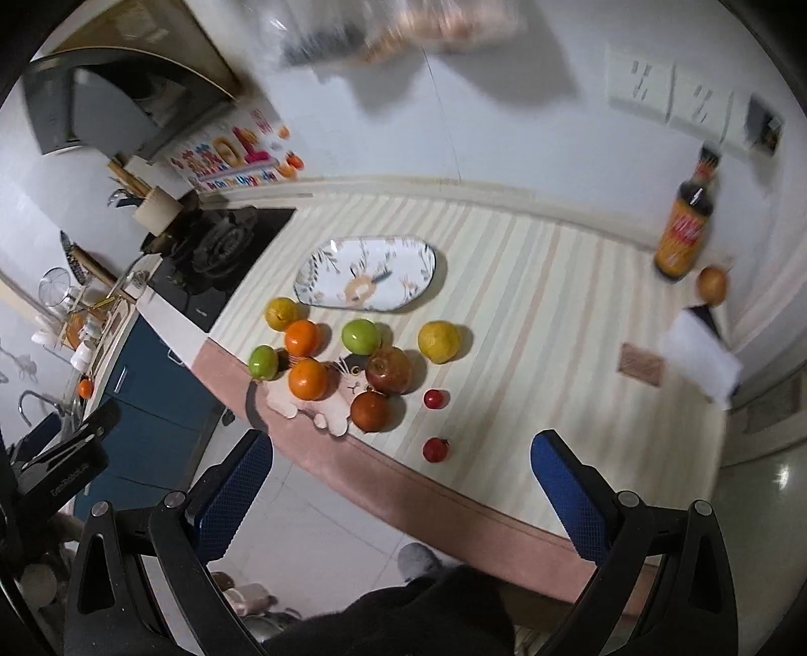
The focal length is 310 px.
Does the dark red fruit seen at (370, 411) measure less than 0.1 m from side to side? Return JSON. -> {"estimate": true}
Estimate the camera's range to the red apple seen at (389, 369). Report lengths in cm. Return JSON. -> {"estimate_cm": 40.1}
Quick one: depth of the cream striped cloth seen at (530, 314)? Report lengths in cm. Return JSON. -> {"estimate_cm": 42.9}
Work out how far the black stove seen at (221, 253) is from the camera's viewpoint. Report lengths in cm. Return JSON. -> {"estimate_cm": 75.7}
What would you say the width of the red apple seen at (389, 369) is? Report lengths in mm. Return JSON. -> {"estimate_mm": 63}
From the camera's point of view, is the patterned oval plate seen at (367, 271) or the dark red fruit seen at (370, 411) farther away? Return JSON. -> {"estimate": "patterned oval plate"}
